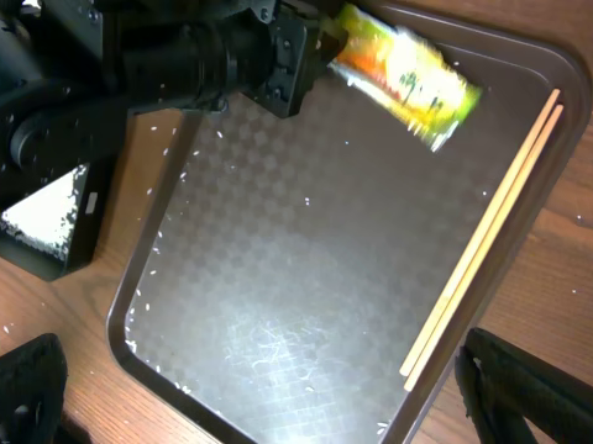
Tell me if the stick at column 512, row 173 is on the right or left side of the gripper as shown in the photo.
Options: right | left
right
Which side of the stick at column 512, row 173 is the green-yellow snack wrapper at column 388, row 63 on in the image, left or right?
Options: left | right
left
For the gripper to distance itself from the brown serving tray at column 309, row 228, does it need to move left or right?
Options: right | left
left
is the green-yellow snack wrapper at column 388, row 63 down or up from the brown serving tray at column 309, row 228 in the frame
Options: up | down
up
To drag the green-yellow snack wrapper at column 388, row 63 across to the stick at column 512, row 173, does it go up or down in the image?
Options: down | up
down
